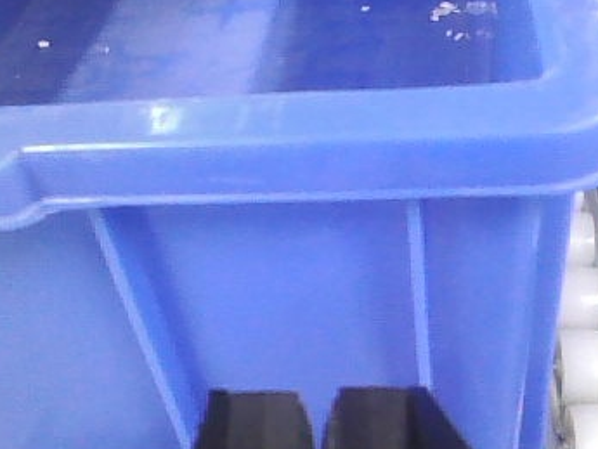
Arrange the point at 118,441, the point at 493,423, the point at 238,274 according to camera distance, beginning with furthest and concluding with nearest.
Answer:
the point at 118,441 → the point at 493,423 → the point at 238,274

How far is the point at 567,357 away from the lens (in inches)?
13.57

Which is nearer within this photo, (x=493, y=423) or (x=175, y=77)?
(x=493, y=423)

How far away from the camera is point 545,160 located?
156mm

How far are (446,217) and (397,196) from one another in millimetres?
20

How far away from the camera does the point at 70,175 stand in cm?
17.1

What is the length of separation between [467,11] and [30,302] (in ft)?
1.318

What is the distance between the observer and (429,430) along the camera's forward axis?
10.4 centimetres

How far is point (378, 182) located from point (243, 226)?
0.038m

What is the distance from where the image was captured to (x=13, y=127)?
175 mm

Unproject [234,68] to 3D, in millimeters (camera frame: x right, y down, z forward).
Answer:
(-39, -96, 527)

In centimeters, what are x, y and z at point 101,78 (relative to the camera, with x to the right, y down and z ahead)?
(-12.3, -9.1, 53.8)

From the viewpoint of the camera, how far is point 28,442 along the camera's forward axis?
25.7 cm

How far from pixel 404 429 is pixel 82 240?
108 mm

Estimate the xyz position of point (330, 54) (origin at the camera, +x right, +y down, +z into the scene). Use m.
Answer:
(0.019, -0.104, 0.525)

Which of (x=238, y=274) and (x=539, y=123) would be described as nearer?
(x=539, y=123)

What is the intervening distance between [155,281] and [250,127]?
0.056 meters

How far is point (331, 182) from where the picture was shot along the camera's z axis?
0.540 feet

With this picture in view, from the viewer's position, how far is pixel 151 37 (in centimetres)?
57.2

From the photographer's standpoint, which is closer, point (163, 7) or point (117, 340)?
point (117, 340)

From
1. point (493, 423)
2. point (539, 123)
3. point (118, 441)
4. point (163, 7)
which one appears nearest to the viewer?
point (539, 123)

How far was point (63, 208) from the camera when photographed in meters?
0.175
